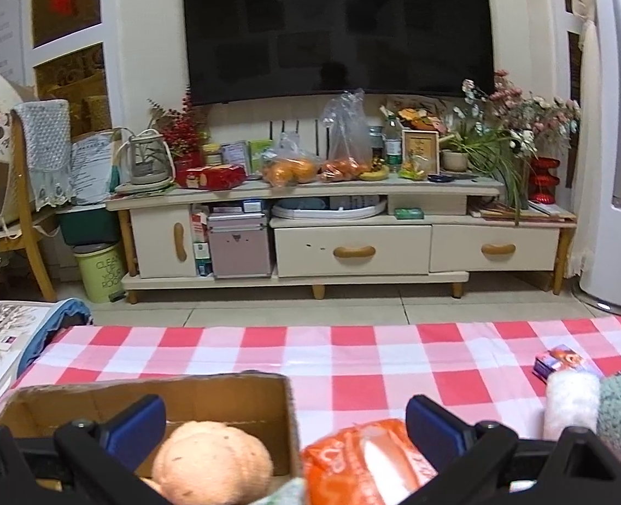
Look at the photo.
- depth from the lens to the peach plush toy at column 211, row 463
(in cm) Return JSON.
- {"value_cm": 19.3}
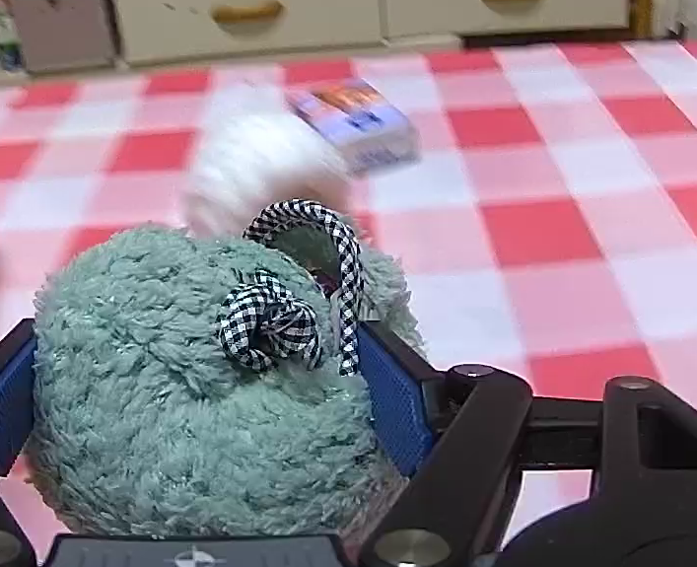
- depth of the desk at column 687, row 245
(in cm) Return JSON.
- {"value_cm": 33.5}
